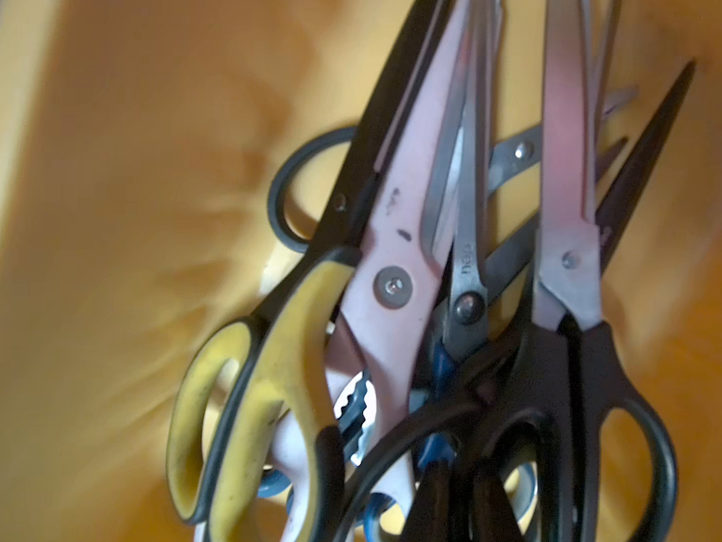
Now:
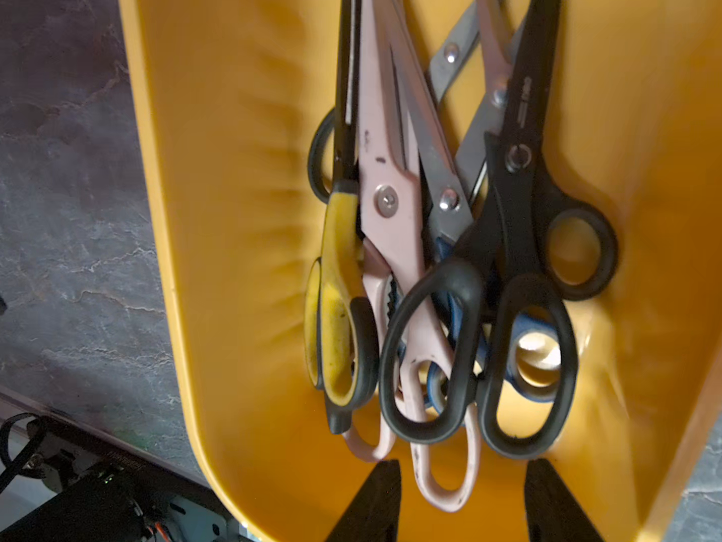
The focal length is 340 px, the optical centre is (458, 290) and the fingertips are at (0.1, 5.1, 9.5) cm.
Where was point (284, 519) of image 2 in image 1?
out of view
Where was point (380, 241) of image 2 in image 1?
[364, 332]
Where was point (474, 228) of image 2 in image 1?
[500, 365]
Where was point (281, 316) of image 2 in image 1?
[145, 391]
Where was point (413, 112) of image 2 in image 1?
[462, 191]
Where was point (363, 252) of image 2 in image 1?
[329, 334]
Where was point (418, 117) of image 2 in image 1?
[467, 199]
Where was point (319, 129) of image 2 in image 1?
[311, 144]
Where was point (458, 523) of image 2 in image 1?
out of view
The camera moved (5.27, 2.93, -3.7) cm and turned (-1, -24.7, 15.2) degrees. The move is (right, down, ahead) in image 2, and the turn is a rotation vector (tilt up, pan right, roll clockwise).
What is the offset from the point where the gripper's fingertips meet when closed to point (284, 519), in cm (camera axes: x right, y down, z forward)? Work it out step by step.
Match in image 1: out of view, so can't triangulate
Estimated depth ≈ 14.2 cm
Right of the camera ≈ -7.3 cm
Down from the camera ≈ 9.0 cm
Offset = (right, down, depth) - fingertips = (-7.3, 9.0, 14.2) - (0.1, 5.1, 9.5) = (-7.4, 3.9, 4.7) cm
Would the fingertips close on that exact spot? no
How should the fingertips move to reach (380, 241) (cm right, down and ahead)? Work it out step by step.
Match in image 1: (364, 332)
Lens distortion: small
With the camera's turn undone = (364, 332) rotated by (1, 24.7, -15.2) degrees = (525, 329)
Disparity in x = 525 - 380 = 145 px
Pixels from centre = 525 - 458 = 67 px
Depth = (focal length · move right - pixels from centre · move ahead) / disparity = (340 · 5.27 - 67 · (-3.7)) / 145 = (1791.8 - (-247.9)) / 145 = 2039.7 / 145 = 14.1 cm
Right of the camera = (x - centre x) · depth / focal length = (380 - 458) · 14.1 / 340 = -3.2 cm
Down from the camera = (y - centre y) · depth / focal length = (241 - 290) · 14.1 / 340 = -2.0 cm
Offset = (right, down, depth) - fingertips = (-3.2, -2.0, 14.1) - (0.1, 5.1, 9.5) = (-3.3, -7.1, 4.6) cm
Would the fingertips close on that exact spot? no
